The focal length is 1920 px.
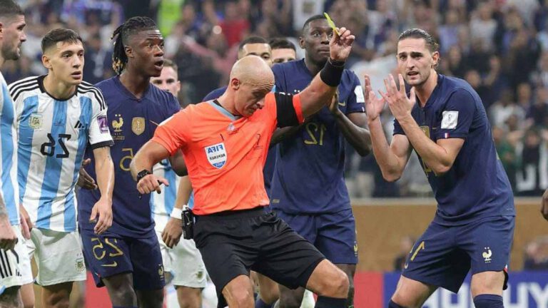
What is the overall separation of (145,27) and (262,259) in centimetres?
329

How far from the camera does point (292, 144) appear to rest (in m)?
16.0

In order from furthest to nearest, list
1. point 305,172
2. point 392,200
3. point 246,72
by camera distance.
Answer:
point 392,200 → point 305,172 → point 246,72

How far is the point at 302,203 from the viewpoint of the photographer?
1598 centimetres

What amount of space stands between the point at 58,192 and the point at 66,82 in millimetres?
999

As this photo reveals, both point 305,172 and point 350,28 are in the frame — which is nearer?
point 305,172

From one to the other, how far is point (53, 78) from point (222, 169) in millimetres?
2108

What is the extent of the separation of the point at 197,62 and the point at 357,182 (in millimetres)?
4355

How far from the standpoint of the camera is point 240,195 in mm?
13266

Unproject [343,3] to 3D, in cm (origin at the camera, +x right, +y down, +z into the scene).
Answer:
(112, -241, 3081)

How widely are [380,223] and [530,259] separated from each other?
2.07 metres

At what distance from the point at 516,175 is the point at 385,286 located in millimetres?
3772

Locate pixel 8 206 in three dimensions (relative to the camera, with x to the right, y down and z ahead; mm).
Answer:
(-1672, 330, 12086)

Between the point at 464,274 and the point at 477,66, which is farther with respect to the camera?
the point at 477,66

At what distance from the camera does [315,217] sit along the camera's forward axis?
15930 mm

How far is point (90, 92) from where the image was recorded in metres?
15.1

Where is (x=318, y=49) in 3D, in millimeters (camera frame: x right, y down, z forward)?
(372, -871, 16016)

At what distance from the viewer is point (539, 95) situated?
1134 inches

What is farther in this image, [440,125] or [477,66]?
[477,66]

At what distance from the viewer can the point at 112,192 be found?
14.7m

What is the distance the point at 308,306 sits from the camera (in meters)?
18.8

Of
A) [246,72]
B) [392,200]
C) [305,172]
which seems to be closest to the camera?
[246,72]

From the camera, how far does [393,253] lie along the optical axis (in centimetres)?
2617
